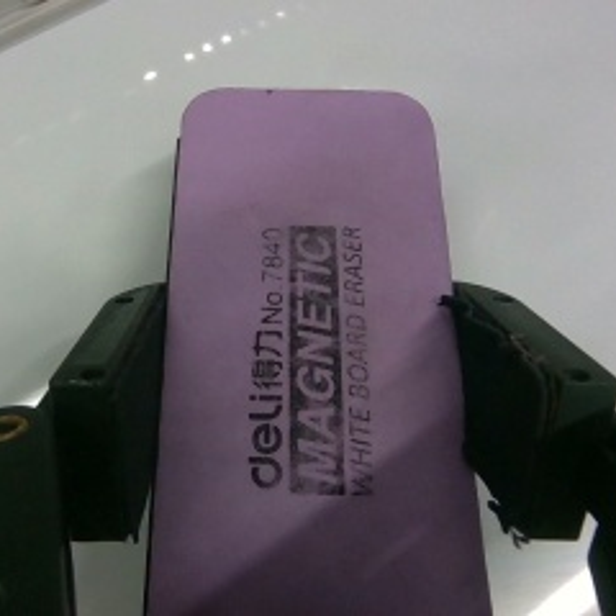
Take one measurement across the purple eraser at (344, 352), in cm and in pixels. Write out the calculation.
Real size ≈ 4.4 cm
Edge pixels: (168, 352), (455, 352)
Apparent size = 455 − 168 = 287 px
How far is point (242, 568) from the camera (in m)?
0.075
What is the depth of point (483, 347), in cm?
7.9
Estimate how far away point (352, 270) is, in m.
0.090
